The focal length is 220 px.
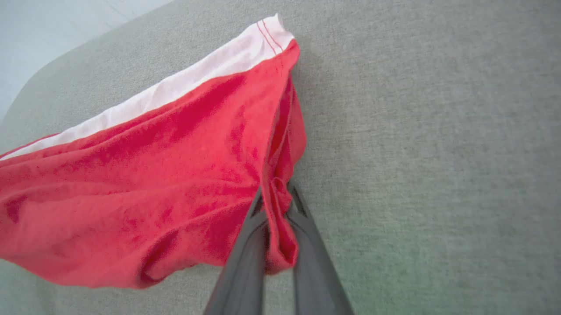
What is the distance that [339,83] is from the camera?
13.9 cm

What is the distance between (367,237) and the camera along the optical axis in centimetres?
10.8

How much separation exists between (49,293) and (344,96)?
0.312 metres

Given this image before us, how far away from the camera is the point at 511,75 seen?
0.347 feet

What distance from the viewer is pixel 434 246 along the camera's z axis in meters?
0.097

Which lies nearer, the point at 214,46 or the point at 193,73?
the point at 193,73

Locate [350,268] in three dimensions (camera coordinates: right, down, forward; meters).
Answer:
(0.035, 0.048, 0.107)

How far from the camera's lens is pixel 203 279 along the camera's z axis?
133 mm

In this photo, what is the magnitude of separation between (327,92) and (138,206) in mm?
139

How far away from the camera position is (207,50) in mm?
203

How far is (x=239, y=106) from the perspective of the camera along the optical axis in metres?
0.134

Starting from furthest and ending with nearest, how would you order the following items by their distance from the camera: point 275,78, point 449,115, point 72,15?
point 72,15, point 275,78, point 449,115

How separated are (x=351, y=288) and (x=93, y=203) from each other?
0.546ft

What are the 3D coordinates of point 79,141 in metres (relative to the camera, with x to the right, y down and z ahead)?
(-0.158, -0.025, 0.163)

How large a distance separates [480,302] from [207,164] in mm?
151

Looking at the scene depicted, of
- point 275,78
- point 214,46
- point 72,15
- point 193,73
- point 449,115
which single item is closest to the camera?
point 449,115

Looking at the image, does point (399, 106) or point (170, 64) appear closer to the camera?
point (399, 106)

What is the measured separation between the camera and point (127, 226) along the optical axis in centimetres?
13.1

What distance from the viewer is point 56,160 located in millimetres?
156

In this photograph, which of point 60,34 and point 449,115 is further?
point 60,34

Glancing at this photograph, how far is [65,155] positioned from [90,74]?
0.696 feet

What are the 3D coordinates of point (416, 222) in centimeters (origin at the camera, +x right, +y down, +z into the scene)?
(6.5, 2.4, 10.2)

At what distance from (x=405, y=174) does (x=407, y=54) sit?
7.8 cm
